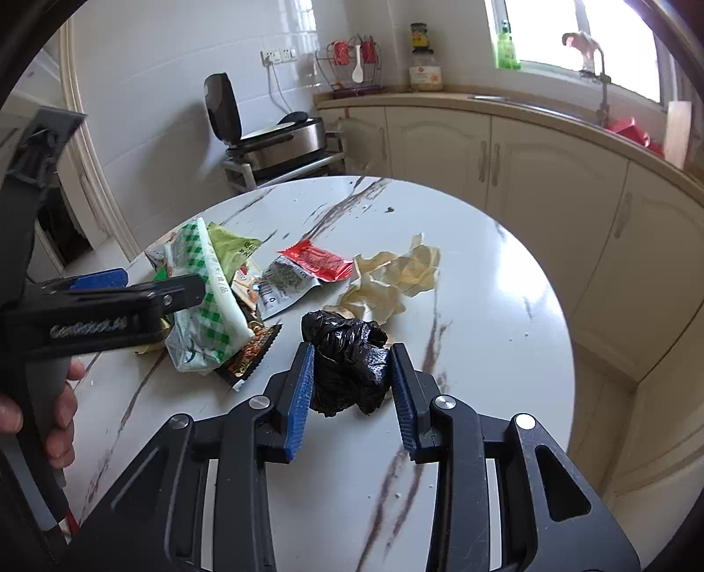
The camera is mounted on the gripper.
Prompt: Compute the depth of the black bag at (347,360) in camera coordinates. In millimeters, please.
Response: 114

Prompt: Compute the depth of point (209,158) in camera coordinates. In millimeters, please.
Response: 902

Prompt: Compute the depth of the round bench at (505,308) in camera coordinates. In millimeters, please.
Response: 176

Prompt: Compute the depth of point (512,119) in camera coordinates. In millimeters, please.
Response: 547

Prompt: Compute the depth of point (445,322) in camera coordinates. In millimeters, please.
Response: 178

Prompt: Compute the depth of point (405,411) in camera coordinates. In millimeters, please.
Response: 81

